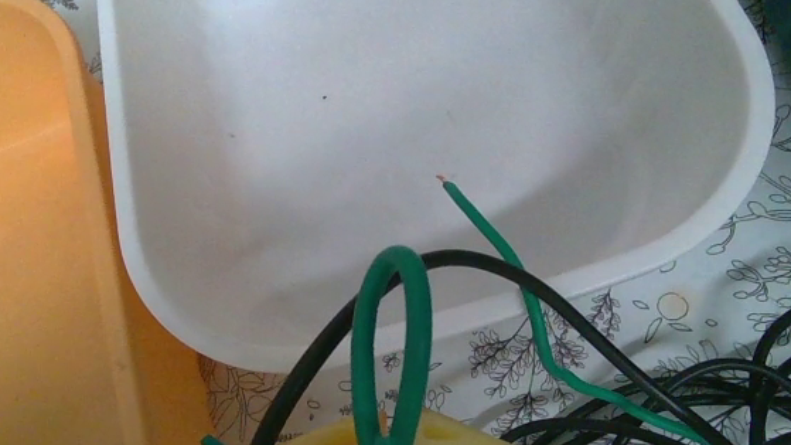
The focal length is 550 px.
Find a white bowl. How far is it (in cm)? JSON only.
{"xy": [419, 80], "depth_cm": 21.3}
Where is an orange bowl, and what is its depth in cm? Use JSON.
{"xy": [9, 250], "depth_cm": 22.0}
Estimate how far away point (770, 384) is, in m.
0.152
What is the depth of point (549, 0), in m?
0.212
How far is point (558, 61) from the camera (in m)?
0.204
